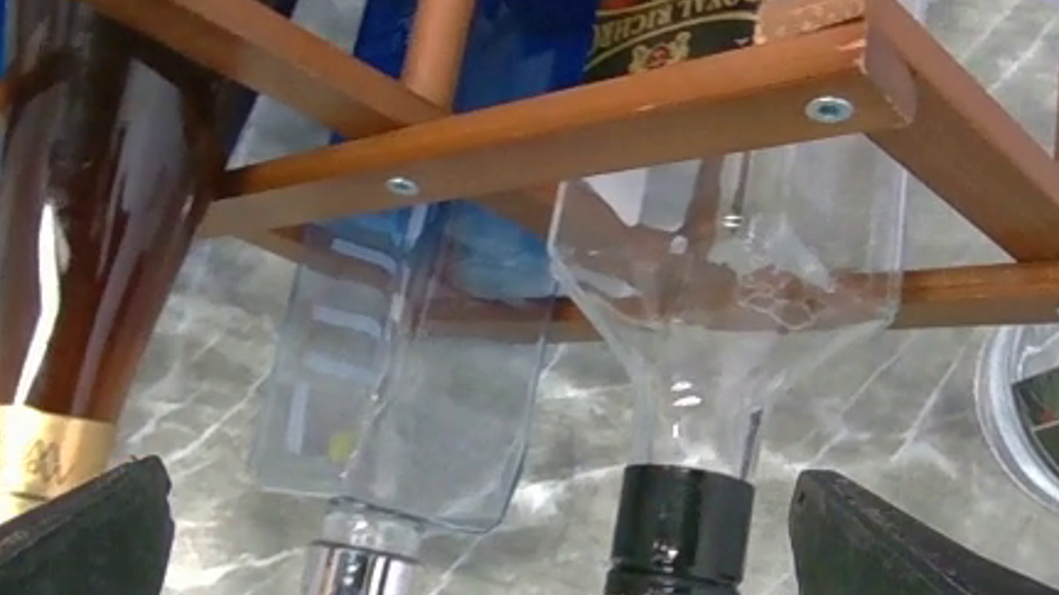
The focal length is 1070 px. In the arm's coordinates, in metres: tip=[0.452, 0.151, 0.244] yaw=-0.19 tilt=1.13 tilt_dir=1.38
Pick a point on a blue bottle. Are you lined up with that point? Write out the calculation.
Blue bottle: pixel (399, 399)
Where the gripper would land, going straight down: (501, 576)
Error right in the picture ≈ -0.029 m
Error up in the picture ≈ 0.045 m
Picture right, in the arm's axes = (cos(yaw), sin(yaw)) = (cos(-0.19), sin(-0.19)) = (0.982, -0.189)
Picture up, in the arm's axes = (-sin(yaw), cos(yaw)) = (0.189, 0.982)
Move = error right × picture right + error up × picture up = -0.029 × (0.982, -0.189) + 0.045 × (0.189, 0.982) = (-0.020, 0.050) m
Goal = tip + move = (0.452, 0.151) + (-0.020, 0.050) = (0.432, 0.201) m
Length of the move = √((-0.020)² + 0.050²) = 0.054 m
Lined up (within 0.02 m)? 0.054 ≥ 0.02, so no
